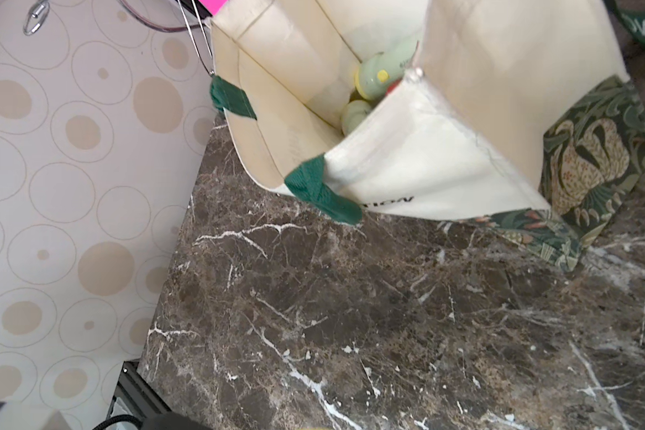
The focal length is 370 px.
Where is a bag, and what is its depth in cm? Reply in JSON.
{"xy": [514, 137], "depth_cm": 23.4}
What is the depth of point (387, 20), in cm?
40.6
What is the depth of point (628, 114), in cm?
27.0
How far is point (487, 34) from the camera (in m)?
0.200
